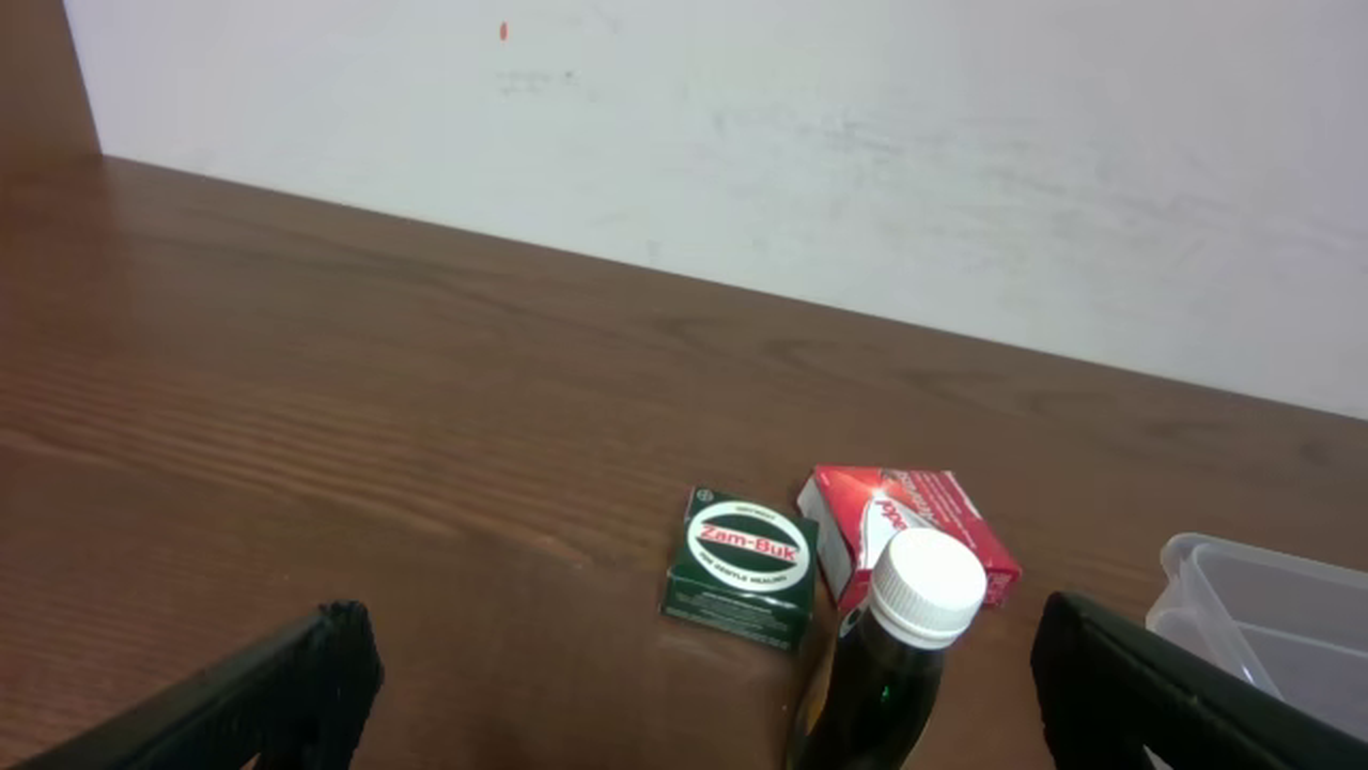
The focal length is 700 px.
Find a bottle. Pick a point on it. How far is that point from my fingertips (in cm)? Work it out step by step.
Where the fingertips would meet: pixel (681, 633), depth ≈ 9.5 cm
Bottle: pixel (862, 715), depth ≈ 20.6 cm
Ahead = object depth − fingertip depth = 20.6 − 9.5 = 11.1 cm
Right of the fingertips ≈ 5.3 cm
Down from the fingertips ≈ 6.4 cm
Total distance = √(ahead² + right² + down²) = √(11.1² + 5.3² + 6.4²) = 13.9 cm
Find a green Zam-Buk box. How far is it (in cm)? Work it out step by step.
Pixel: (742, 567)
Edge pixels: (677, 548), (812, 589)
Span in pixels = √((812 − 677)² + (589 − 548)²) = 141 px
True span ≈ 6.0 cm
Distance = focal length × true span / span in pixels = 700 × 6.0 / 141 = 29.8 cm
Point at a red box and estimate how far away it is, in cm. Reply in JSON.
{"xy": [862, 501], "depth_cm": 33.5}
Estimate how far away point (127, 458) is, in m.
0.319
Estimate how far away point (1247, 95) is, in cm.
49.3
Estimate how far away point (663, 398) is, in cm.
44.4
